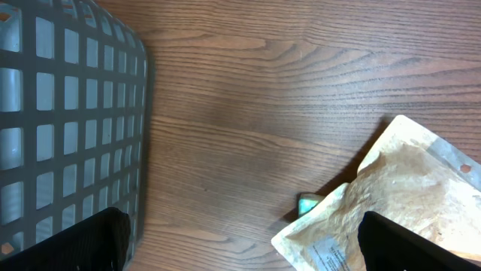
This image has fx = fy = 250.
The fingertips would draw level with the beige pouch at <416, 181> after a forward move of 12.3cm.
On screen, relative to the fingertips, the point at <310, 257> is lower.
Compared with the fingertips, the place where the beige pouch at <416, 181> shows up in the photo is higher.
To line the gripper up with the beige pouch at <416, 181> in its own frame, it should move 17.3cm to the right and 7.2cm down.
